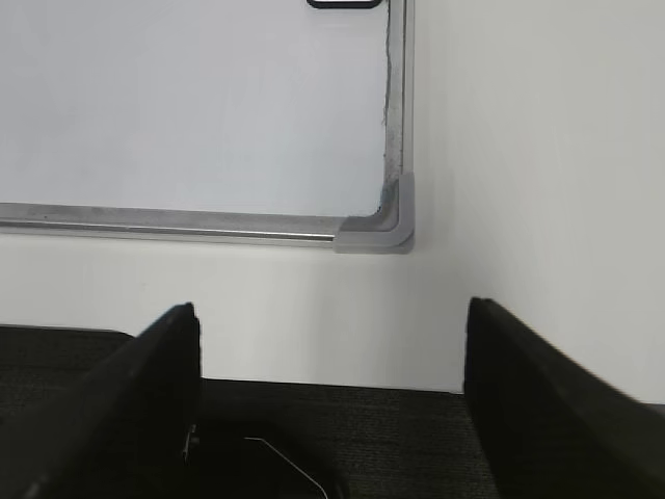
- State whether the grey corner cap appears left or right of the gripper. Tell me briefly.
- Right for the grey corner cap.
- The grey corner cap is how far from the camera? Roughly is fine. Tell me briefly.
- Looks like 28 cm.
